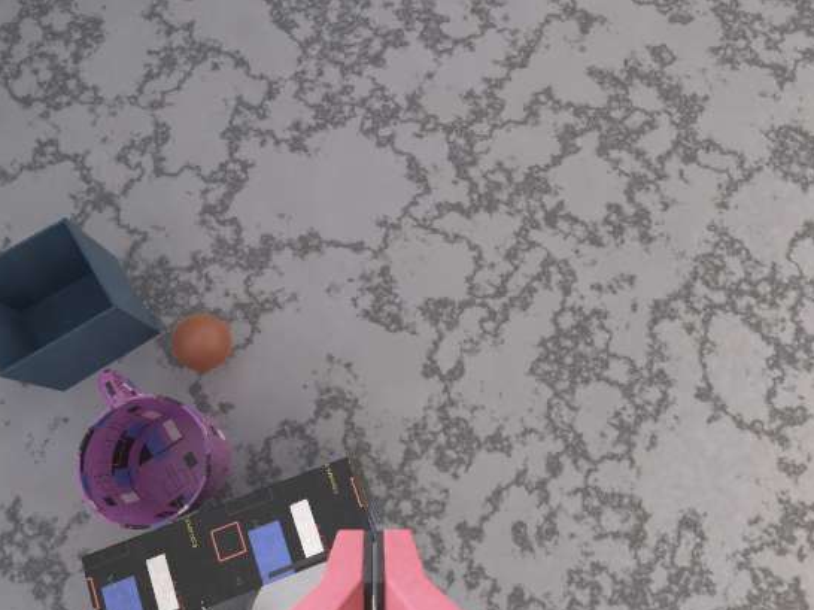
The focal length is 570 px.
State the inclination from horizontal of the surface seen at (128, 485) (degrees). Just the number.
83
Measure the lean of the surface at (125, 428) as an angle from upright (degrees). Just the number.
5
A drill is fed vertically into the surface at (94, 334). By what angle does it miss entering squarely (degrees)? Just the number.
90
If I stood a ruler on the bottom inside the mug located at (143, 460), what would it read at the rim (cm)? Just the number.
7.4
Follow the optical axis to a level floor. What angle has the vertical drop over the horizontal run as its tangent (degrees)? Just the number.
74
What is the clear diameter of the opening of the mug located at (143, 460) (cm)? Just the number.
7.6
